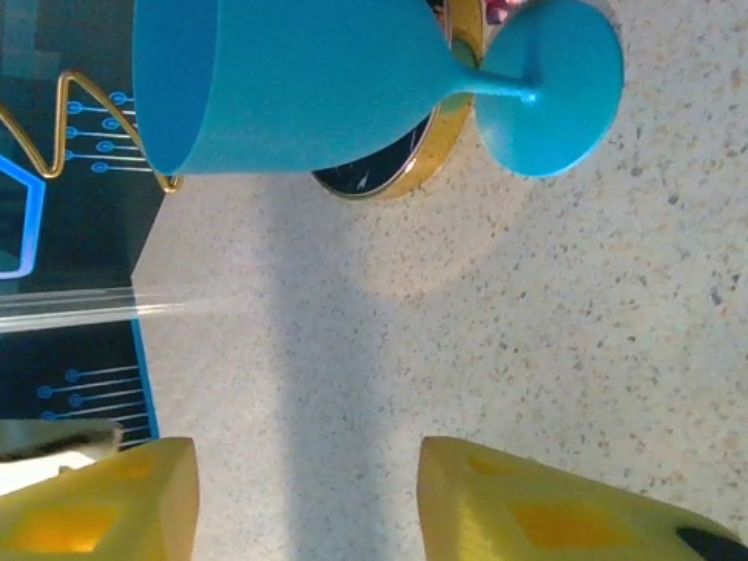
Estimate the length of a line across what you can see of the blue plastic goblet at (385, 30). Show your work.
Physical span ≈ 18.1 cm
Edges: (133, 28), (616, 32)
Span in the image = √((616 − 133)² + (32 − 28)²) = 483 px
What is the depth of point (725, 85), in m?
0.198
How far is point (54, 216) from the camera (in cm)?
72.2
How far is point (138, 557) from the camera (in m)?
0.064
